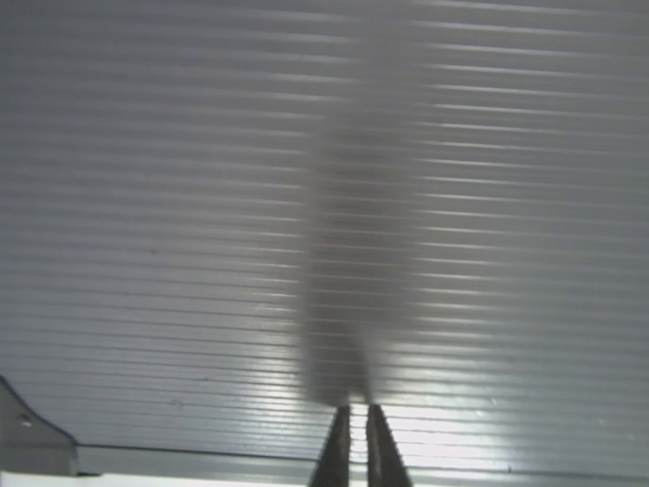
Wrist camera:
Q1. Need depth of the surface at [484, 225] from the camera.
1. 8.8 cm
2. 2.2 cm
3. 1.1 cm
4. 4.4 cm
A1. 1.

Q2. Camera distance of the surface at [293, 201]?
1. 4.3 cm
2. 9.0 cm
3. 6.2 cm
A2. 2.

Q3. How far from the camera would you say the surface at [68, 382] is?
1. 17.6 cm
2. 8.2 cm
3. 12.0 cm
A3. 3.

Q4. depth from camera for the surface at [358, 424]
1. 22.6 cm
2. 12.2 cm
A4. 2.

